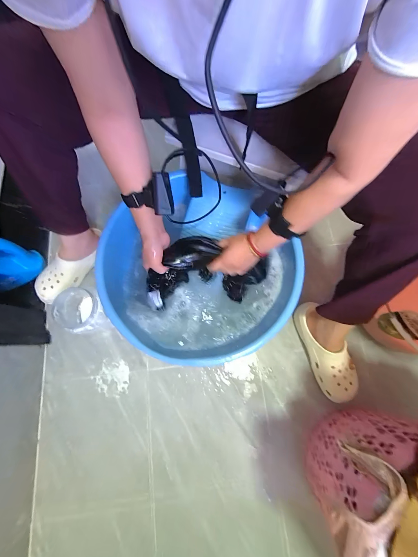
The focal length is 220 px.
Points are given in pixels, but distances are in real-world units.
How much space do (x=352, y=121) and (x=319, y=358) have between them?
1.686 ft

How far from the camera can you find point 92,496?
52.4 cm

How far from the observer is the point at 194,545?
1.692 ft

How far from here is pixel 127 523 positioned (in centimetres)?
52.1

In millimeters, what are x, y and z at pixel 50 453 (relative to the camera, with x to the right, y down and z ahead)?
(-381, 420, 535)

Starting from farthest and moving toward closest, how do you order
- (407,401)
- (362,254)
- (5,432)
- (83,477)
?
(407,401) > (83,477) > (5,432) > (362,254)

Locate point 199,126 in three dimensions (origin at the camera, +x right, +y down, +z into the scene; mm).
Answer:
(-20, -325, 477)

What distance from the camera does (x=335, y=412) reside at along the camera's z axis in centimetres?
56.8

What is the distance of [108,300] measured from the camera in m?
0.499

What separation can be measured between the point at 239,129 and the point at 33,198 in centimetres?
45.2

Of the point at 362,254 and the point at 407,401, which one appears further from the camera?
the point at 407,401

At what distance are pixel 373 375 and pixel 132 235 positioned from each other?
2.538ft

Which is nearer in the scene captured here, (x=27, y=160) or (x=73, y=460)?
(x=27, y=160)

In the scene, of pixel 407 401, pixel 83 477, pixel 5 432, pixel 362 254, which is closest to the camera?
pixel 362 254

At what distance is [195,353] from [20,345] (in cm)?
41.8

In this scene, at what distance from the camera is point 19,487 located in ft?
1.566

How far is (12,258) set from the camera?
22.48 inches

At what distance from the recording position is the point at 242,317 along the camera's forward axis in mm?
563

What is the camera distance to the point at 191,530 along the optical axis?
52.1cm

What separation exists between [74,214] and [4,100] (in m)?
0.217

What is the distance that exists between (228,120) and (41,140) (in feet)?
1.227

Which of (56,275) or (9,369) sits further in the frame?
(56,275)

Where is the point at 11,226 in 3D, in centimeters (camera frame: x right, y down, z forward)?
(-60.2, -15.9, 68.0)
